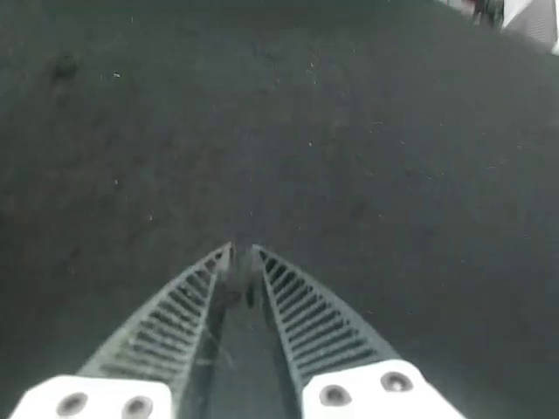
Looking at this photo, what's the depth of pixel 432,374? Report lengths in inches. roughly 8.7 in
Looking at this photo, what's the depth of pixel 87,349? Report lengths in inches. roughly 8.1 in
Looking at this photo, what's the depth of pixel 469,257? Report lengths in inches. roughly 10.0 in
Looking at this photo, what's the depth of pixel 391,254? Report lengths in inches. roughly 9.8 in
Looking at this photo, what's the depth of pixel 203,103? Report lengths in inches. roughly 11.0 in
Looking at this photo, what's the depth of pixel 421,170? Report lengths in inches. roughly 10.9 in
